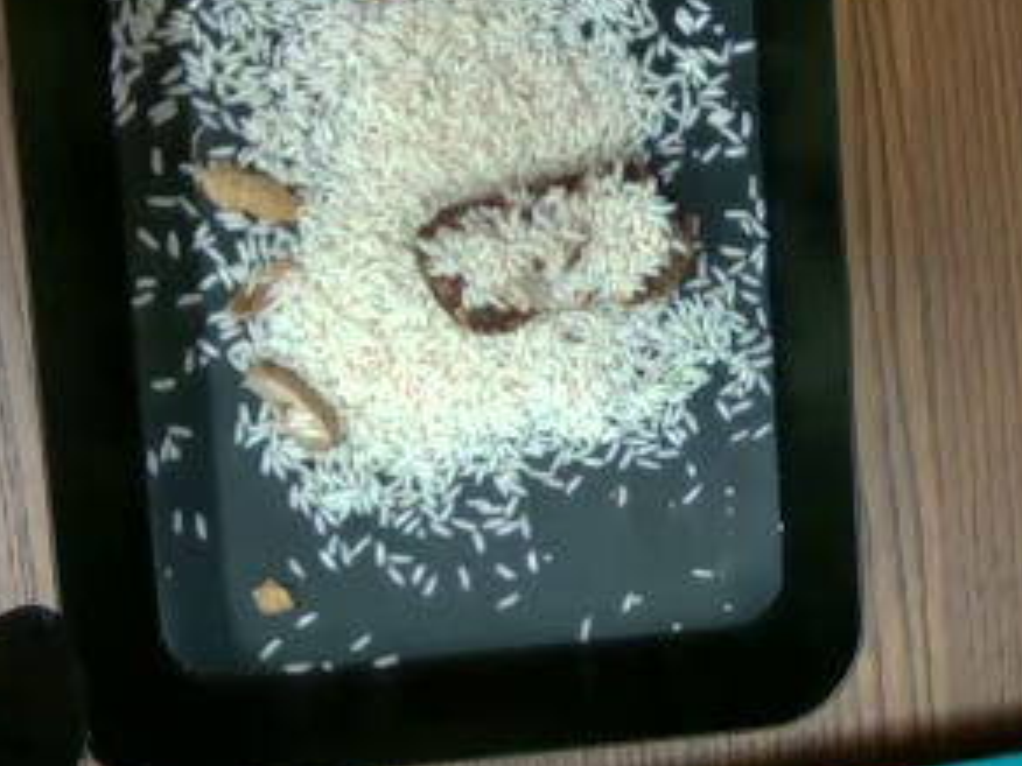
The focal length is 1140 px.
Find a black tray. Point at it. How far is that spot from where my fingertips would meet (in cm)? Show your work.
Where the fingertips would meet: at (620, 677), depth ≈ 9.5 cm
Black tray: at (722, 659), depth ≈ 31.3 cm
Ahead = object depth − fingertip depth = 31.3 − 9.5 = 21.8 cm
Right of the fingertips ≈ 2.6 cm
Down from the fingertips ≈ 7.2 cm
Total distance = √(ahead² + right² + down²) = √(21.8² + 2.6² + 7.2²) = 23.1 cm
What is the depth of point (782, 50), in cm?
30.7
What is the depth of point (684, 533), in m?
0.310
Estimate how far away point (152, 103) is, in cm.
28.7
